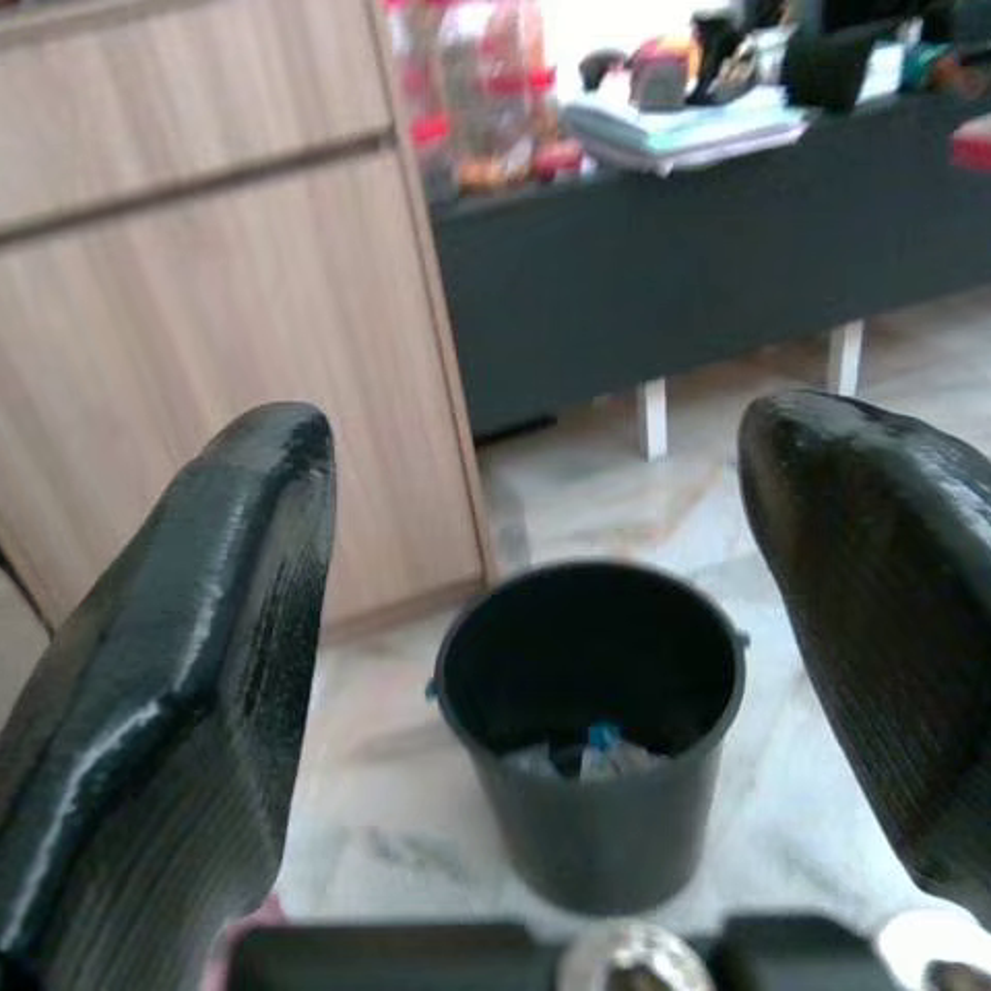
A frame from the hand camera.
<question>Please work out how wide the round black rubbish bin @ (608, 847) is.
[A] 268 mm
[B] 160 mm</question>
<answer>A</answer>
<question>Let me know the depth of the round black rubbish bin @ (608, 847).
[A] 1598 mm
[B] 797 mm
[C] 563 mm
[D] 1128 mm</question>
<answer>B</answer>
